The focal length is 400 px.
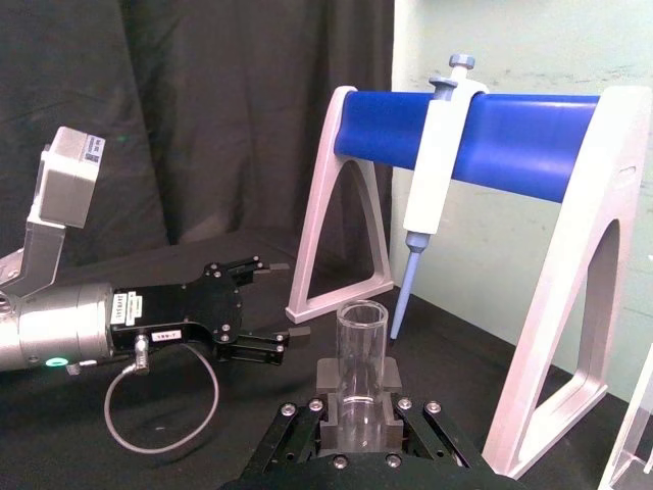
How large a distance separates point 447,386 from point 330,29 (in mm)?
652

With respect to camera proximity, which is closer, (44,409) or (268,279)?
(44,409)

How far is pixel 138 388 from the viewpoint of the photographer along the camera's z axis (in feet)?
1.30

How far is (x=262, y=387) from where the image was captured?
40.5 cm

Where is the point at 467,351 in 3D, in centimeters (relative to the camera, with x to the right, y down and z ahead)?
(16.3, 12.2, 46.0)

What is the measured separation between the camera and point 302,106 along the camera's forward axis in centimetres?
78.3

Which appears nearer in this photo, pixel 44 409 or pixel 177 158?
pixel 44 409

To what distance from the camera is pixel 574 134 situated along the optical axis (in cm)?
25.5

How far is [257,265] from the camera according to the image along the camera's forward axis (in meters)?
0.37

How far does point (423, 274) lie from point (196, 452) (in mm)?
732

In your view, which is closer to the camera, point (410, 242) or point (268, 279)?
point (410, 242)

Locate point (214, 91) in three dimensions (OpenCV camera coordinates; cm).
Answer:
(-19.3, -26.9, 69.6)

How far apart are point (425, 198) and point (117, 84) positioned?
20.80 inches

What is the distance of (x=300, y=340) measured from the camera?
331 mm

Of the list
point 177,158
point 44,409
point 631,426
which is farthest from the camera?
point 177,158

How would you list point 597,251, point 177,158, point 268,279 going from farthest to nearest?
point 177,158 → point 268,279 → point 597,251

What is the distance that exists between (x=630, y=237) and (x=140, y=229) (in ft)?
2.25

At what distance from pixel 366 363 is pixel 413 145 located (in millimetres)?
264

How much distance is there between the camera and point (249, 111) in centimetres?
73.9

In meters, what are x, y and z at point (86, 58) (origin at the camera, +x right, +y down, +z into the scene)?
(-0.341, -0.267, 0.567)

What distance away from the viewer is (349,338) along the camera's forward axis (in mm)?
140

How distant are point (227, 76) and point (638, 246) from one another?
2.343 feet

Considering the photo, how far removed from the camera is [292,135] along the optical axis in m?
0.80
